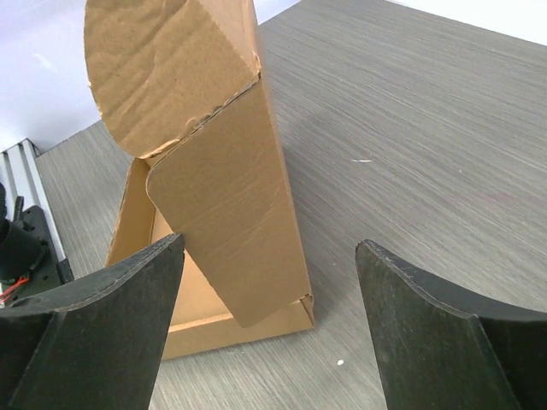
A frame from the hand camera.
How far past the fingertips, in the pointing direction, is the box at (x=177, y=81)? roughly 1.8 cm
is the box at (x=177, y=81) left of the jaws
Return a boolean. true
